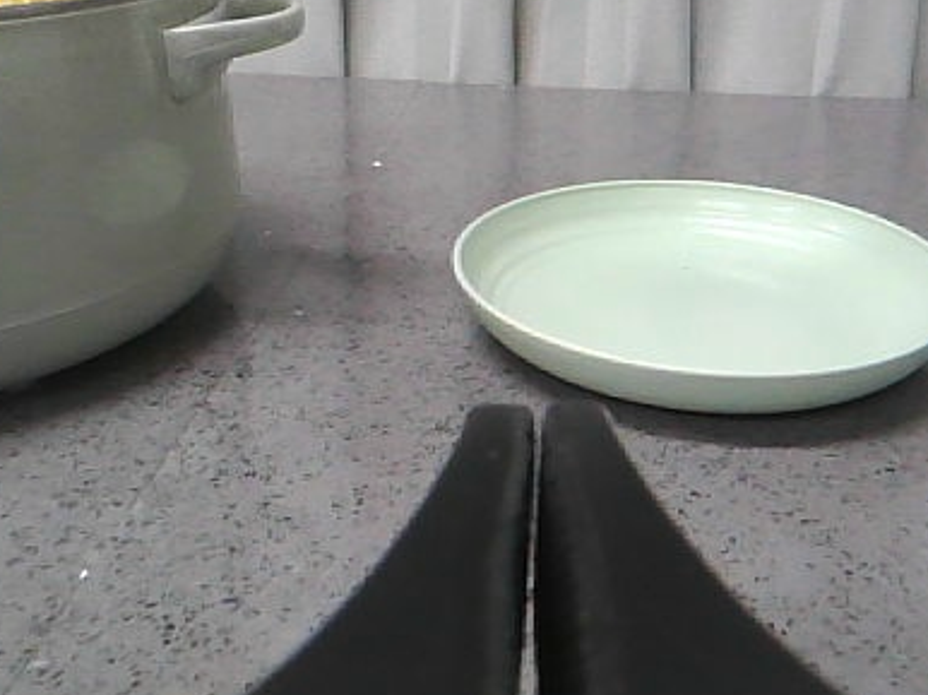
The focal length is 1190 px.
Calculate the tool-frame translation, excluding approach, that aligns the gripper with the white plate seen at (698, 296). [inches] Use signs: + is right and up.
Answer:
[+2.6, -5.6]
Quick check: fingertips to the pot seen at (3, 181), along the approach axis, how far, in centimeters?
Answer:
24.1
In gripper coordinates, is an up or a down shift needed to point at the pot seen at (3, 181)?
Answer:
down
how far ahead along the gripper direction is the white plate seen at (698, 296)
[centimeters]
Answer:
33.5
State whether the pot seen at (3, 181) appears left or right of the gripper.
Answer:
left
